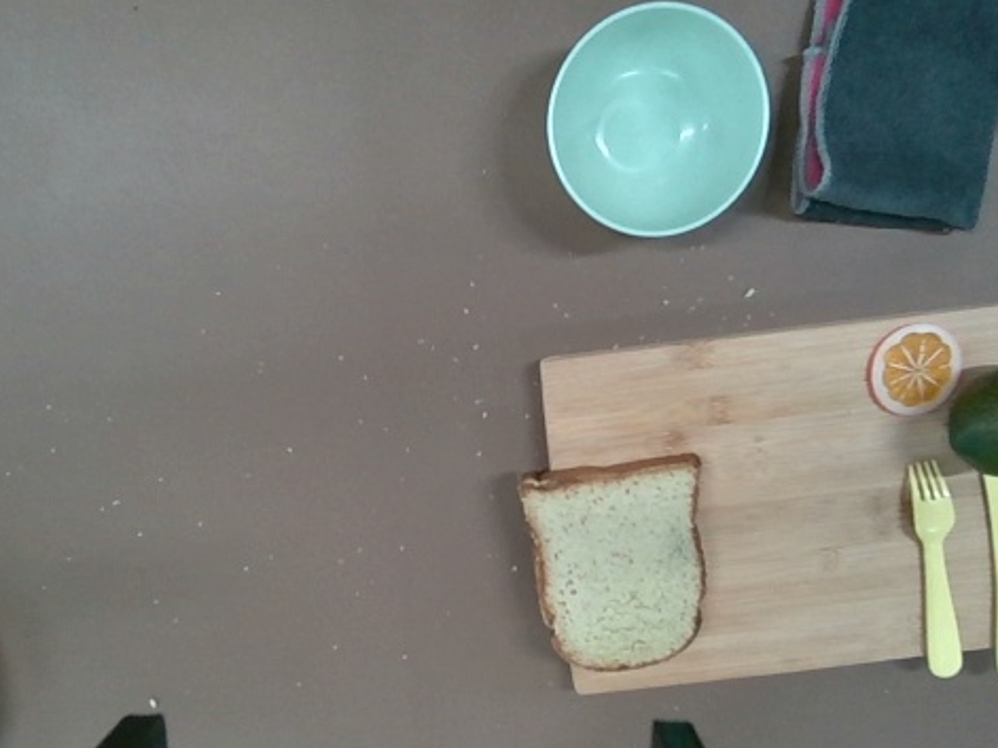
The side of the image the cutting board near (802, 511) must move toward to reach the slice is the left.
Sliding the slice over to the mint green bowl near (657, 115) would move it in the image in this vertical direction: up.
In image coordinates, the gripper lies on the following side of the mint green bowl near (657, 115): left.
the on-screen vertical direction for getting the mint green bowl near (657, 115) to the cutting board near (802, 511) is down
